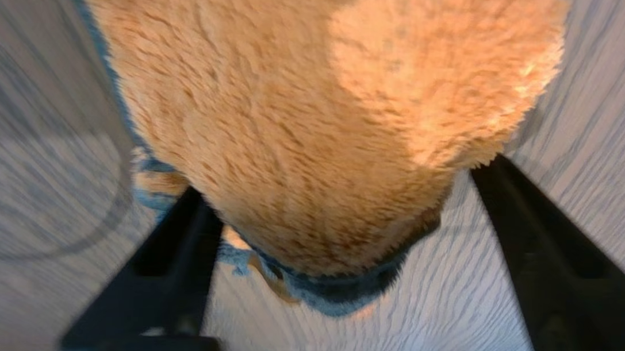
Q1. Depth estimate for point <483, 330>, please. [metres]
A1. 0.217

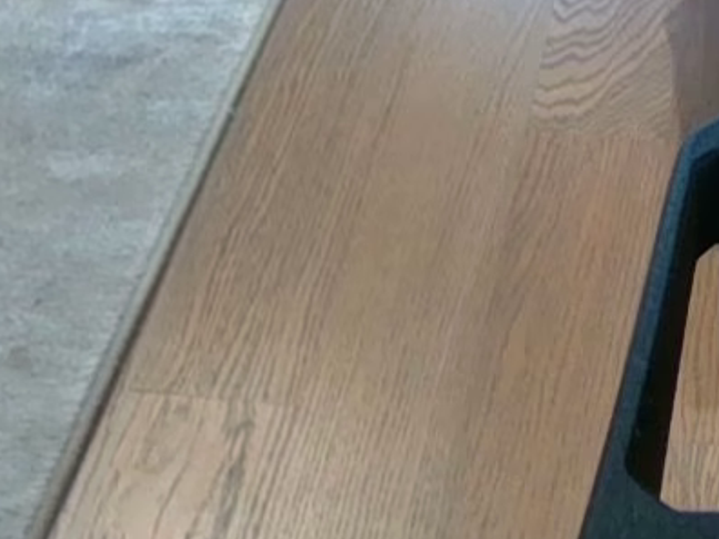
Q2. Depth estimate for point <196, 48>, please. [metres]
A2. 1.151

